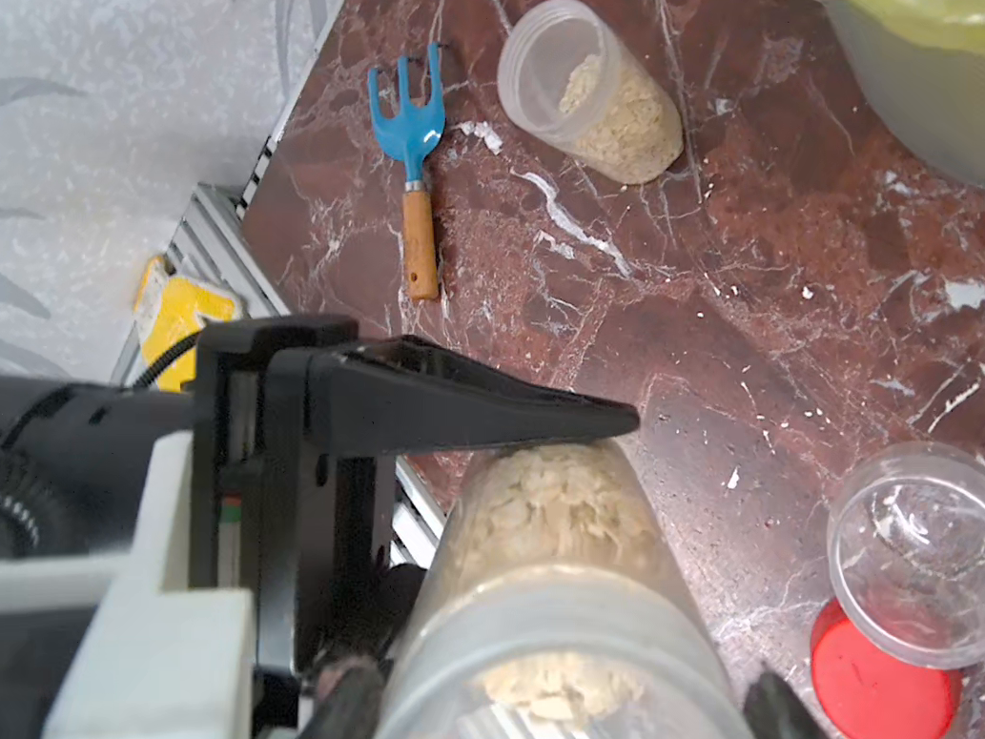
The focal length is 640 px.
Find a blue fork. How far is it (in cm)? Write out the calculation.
Pixel: (408, 133)
Edge pixels: (403, 57), (420, 299)
Span in pixels = √((420 - 403)² + (299 - 57)²) = 243 px
Real span ≈ 18.3 cm
Depth = focal length × real span / span in pixels = 640 × 18.3 / 243 = 48.2 cm
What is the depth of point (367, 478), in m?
0.178
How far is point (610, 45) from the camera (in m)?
0.322
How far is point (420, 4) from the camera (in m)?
0.546
